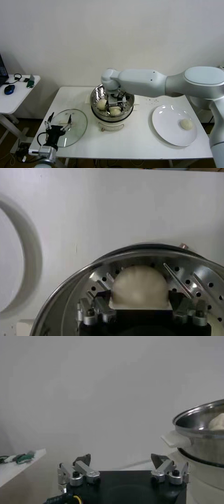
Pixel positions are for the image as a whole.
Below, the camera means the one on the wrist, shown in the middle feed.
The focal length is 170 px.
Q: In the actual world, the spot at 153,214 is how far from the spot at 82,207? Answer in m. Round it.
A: 0.17 meters.
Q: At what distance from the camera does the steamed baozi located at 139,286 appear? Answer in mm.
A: 225 millimeters.
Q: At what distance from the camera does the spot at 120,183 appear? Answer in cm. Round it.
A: 37 centimeters.
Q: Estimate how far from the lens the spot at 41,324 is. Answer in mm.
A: 194 millimeters.
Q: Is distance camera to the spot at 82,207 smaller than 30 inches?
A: Yes.
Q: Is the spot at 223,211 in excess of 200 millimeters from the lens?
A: Yes.
